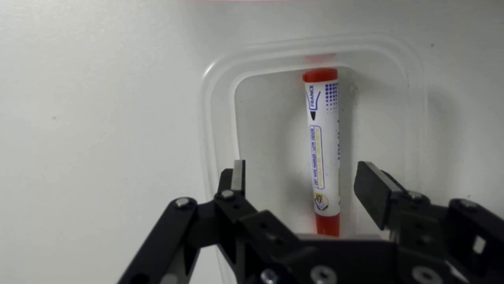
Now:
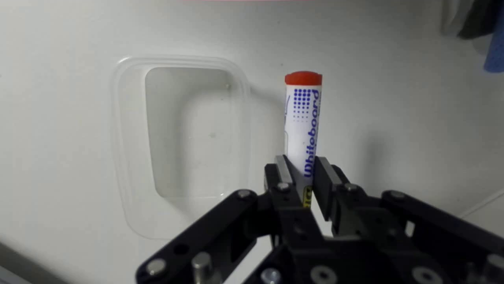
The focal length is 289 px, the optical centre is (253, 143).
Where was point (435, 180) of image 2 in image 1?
out of view
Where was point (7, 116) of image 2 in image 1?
[73, 170]
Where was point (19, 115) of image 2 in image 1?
[86, 168]
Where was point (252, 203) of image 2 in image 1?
on the gripper
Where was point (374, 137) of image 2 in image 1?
out of view
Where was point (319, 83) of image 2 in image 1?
moved
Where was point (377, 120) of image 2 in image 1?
out of view
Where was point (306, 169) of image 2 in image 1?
moved
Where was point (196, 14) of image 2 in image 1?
out of view
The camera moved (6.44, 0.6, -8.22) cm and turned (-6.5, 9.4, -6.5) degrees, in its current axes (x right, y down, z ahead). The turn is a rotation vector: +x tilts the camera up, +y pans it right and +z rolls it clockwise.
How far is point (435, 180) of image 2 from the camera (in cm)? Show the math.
In image 1: out of view, so can't triangulate
Estimated depth ~ 34.8 cm
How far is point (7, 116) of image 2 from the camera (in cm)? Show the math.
In image 1: (73, 170)
Lens distortion: small
With the camera's turn undone = (73, 170) rotated by (6.5, -9.4, 6.5) degrees = (-1, 112)
Shift in x = -1 - 7 = -8 px, too small to triangulate
Estimated depth ~ 26.5 cm
